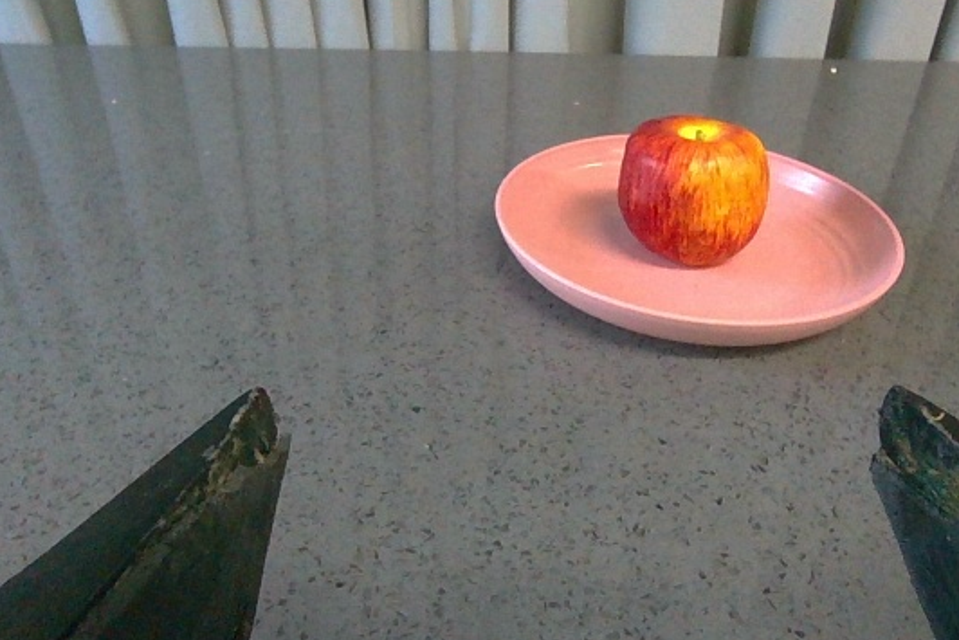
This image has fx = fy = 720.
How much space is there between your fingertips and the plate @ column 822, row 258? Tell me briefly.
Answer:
12 inches.
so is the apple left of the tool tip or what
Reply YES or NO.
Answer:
NO.
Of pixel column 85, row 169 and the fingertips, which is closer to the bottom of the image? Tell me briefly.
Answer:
The fingertips are closer to the bottom edge than pixel column 85, row 169.
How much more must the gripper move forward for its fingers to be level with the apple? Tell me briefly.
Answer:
Still 8 inches.
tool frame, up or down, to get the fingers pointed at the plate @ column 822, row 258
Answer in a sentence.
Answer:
Go down.
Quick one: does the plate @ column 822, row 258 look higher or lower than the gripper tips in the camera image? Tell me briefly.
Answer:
In the camera image, the plate @ column 822, row 258 appears higher than the gripper tips.
